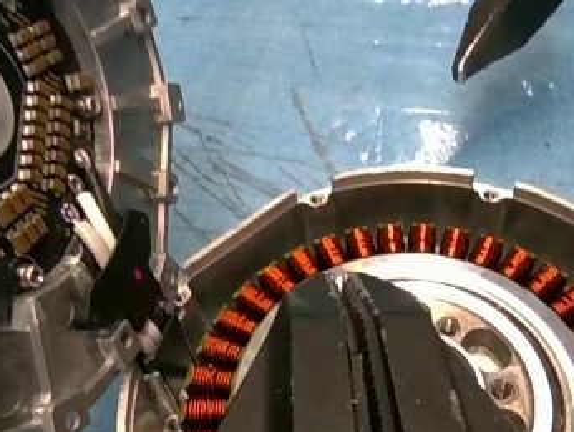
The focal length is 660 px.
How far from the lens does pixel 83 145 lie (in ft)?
0.370

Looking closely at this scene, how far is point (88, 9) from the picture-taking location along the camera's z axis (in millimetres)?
112

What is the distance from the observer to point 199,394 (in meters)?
0.116

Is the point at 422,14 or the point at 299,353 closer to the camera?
the point at 299,353

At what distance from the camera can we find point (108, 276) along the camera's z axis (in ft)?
0.345

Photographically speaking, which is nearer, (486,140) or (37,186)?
(37,186)

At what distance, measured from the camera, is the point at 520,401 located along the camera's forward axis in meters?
0.109

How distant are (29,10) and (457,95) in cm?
13.7

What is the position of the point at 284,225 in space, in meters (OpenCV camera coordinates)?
(0.000, 0.002, 0.133)

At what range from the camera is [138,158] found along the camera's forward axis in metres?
0.121

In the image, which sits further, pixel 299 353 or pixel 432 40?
pixel 432 40

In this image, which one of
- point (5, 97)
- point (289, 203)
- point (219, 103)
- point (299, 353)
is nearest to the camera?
point (299, 353)

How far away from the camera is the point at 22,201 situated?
0.317 ft

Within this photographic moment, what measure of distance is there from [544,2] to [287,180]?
3.45 inches

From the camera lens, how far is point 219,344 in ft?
0.397

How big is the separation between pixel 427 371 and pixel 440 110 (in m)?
0.141

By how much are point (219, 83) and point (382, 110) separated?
2.17 inches

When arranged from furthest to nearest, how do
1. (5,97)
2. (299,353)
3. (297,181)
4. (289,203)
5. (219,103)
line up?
(219,103)
(297,181)
(289,203)
(5,97)
(299,353)

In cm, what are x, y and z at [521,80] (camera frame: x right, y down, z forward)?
(7.3, -4.2, 20.7)

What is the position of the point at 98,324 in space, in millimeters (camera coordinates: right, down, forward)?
(-30, 17, 102)

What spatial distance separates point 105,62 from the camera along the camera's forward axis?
115 millimetres

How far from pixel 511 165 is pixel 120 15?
11.3cm

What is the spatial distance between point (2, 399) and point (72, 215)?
3.3 cm
